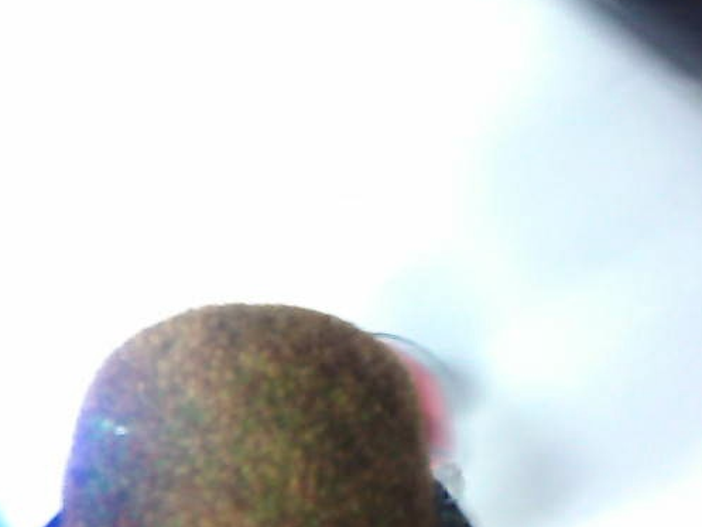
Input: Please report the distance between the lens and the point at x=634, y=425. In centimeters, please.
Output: 21.2
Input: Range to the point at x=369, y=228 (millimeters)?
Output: 243
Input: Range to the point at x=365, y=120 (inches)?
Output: 9.7
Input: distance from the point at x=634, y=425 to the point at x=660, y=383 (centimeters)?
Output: 1.6
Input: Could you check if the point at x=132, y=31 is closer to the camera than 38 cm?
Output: Yes
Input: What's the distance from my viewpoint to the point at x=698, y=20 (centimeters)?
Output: 18.0
